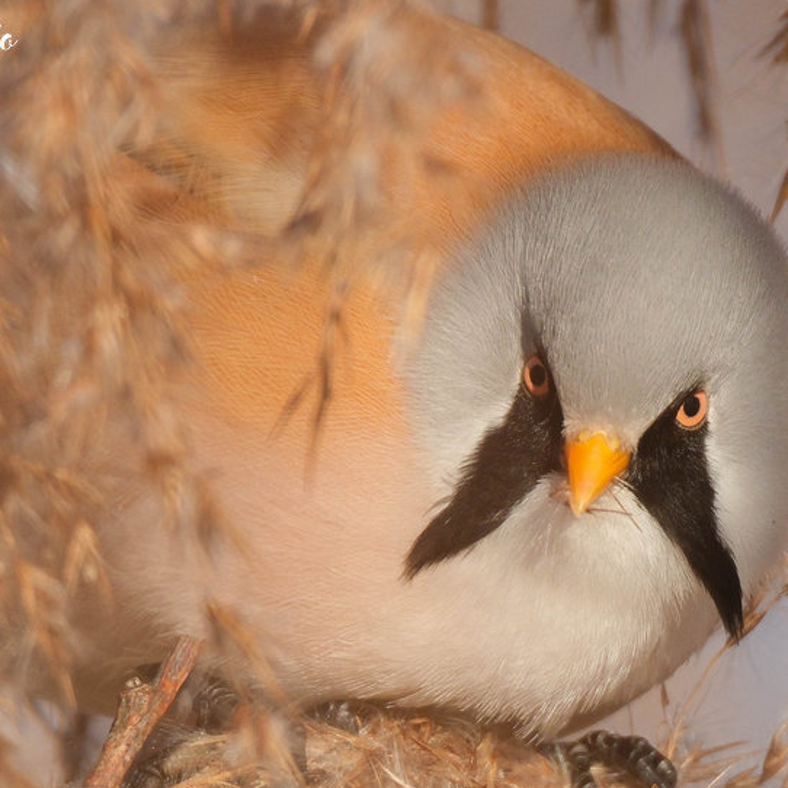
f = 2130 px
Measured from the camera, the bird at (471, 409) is 5.5 inches away.
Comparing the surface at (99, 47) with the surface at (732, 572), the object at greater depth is the surface at (732, 572).
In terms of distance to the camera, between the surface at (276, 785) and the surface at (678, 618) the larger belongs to the surface at (678, 618).
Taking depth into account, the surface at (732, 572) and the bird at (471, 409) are 0.9 inches apart.
